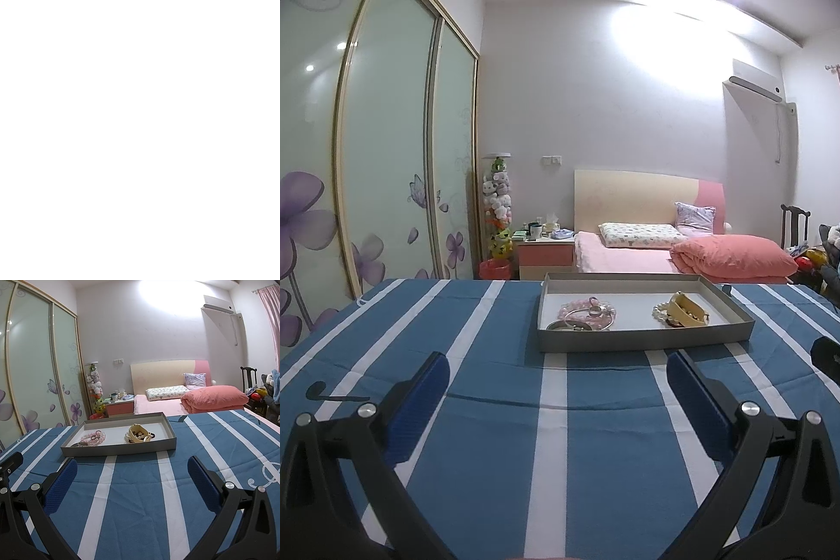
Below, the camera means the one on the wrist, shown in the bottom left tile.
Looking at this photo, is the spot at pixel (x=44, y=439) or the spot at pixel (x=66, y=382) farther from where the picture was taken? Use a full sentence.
In this photo, of the spot at pixel (x=44, y=439) and the spot at pixel (x=66, y=382), the more distant one is the spot at pixel (x=66, y=382).
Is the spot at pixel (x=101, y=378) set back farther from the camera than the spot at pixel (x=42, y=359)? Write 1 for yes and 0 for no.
1
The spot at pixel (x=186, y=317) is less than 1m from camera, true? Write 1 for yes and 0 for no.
0
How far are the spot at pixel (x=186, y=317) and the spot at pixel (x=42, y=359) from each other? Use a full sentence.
Between the spot at pixel (x=186, y=317) and the spot at pixel (x=42, y=359), the distance is 2.48m.
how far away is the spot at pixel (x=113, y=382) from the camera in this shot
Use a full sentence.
The image puts the spot at pixel (x=113, y=382) at a depth of 2.28m.
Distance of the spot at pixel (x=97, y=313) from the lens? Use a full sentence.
The spot at pixel (x=97, y=313) appears at a camera distance of 1.80m.
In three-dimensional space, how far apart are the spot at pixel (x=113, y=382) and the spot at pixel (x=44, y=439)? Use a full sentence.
The straight-line distance between the spot at pixel (x=113, y=382) and the spot at pixel (x=44, y=439) is 1.98m.
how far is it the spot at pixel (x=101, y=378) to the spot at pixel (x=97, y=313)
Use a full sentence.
The distance from the spot at pixel (x=101, y=378) to the spot at pixel (x=97, y=313) is 1.34m.
